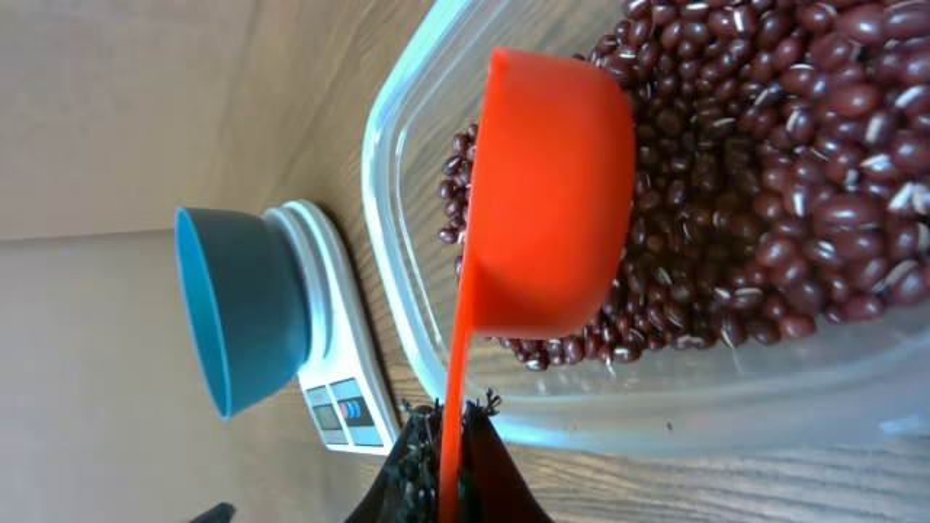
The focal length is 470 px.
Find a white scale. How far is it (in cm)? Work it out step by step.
Position in the image: (340, 379)
Edge pixels: (288, 202), (363, 453)
Span in pixels = √((363 − 288)² + (453 − 202)²) = 262 px
Real span ≈ 21.2 cm
Depth = focal length × real span ÷ span in pixels = 470 × 21.2 ÷ 262 = 38.0 cm
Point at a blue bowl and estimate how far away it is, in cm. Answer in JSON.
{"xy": [240, 276], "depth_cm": 31.2}
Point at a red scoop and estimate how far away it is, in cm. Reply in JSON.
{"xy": [554, 169], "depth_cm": 9.1}
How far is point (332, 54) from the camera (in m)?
0.344
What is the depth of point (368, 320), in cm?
36.4
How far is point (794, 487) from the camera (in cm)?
14.2
